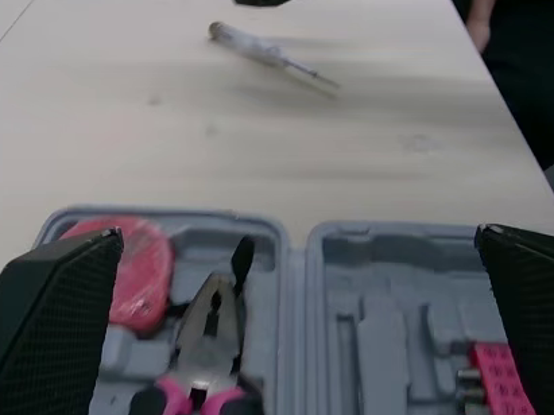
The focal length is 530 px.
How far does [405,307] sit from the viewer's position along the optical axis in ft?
0.804

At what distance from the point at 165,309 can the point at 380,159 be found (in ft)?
0.559

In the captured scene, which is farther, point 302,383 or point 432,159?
point 432,159

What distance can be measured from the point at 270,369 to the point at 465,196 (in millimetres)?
168

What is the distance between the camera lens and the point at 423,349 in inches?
9.08

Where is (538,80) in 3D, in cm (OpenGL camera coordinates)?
(42.3, 20.6, -86.9)

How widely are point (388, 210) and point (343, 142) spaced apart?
6.6 cm

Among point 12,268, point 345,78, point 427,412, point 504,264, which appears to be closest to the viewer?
point 12,268

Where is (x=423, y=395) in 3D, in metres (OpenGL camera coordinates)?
(0.058, -0.075, -0.214)

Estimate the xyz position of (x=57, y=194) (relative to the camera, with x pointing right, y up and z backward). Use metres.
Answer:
(-0.131, 0.008, -0.312)

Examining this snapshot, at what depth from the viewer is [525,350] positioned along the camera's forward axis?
87 millimetres

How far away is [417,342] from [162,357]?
0.109 m

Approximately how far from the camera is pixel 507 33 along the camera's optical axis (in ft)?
2.968

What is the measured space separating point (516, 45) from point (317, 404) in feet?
2.828

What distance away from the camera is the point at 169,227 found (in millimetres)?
269

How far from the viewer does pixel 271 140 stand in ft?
1.147

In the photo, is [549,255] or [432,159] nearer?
[549,255]

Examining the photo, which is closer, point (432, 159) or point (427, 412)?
point (427, 412)

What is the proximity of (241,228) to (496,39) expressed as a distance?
800 millimetres

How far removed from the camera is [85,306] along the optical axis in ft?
0.266

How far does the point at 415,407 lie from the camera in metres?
0.212

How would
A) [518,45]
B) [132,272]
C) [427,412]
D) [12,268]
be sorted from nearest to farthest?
1. [12,268]
2. [427,412]
3. [132,272]
4. [518,45]

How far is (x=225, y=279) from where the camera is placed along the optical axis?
242mm
